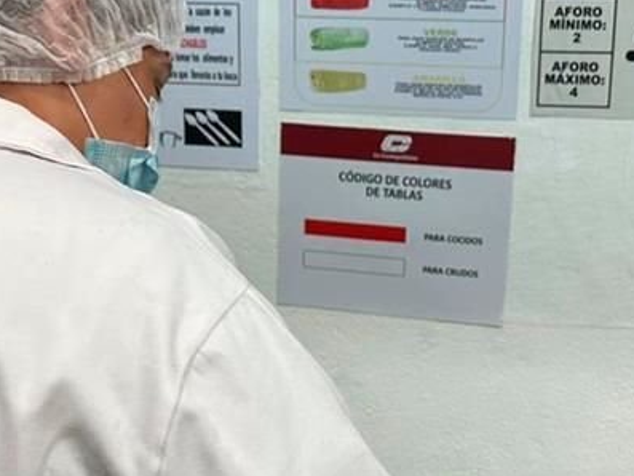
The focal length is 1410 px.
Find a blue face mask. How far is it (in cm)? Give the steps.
Position in the image: (125, 154)
Endpoints: (71, 85), (142, 192)
Apparent size = √((142 − 71)² + (192 − 85)²) = 128 px
Real size ≈ 10.3 cm
Distance from the camera = focal length × real size / apparent size = 1410 × 10.3 / 128 = 113.5 cm
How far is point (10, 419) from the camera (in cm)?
88.6
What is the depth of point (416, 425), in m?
1.57
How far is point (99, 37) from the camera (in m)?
1.05
